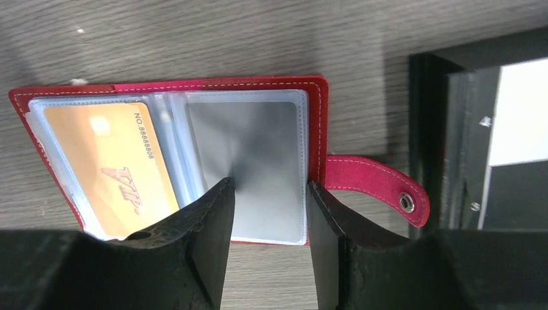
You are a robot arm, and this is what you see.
(1) Which way is the card at pixel (105, 135), left or right of the gripper jaws?
Solution: Left.
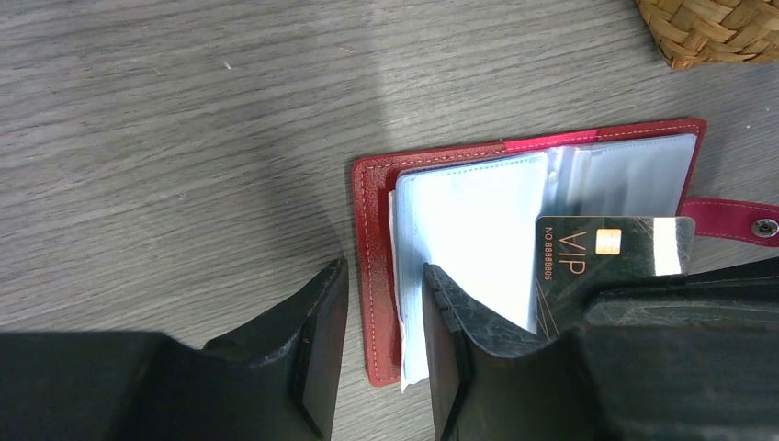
(2) Which way is the woven brown tray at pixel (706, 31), left or right of the gripper jaws?
Solution: Right.
